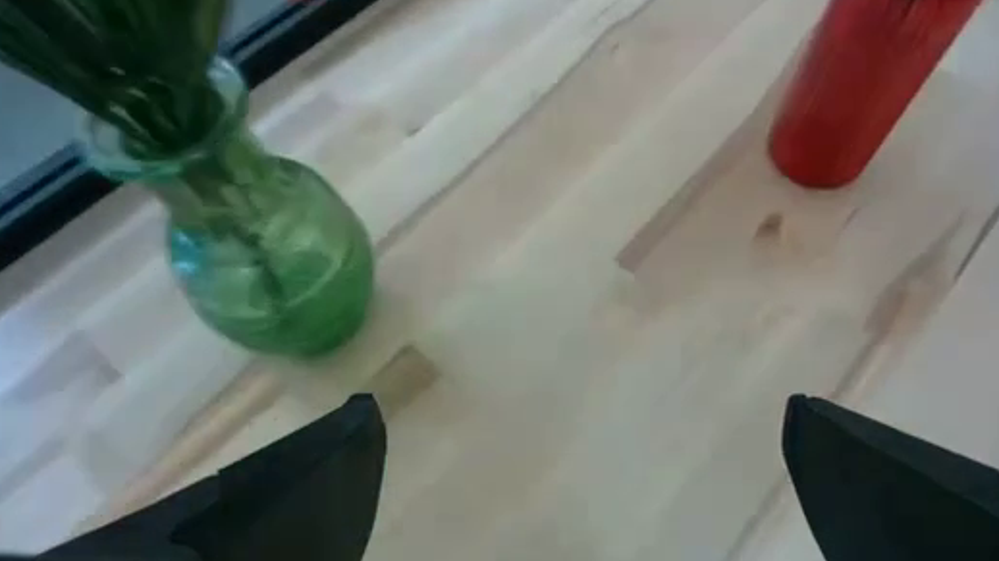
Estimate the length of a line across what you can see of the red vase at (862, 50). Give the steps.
Real size ≈ 5.1 cm
Endpoints: (820, 22), (918, 88)
Apparent size = √((918 − 820)² + (88 − 22)²) = 118 px
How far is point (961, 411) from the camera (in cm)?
26.8
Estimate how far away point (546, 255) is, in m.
0.307
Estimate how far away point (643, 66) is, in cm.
35.8
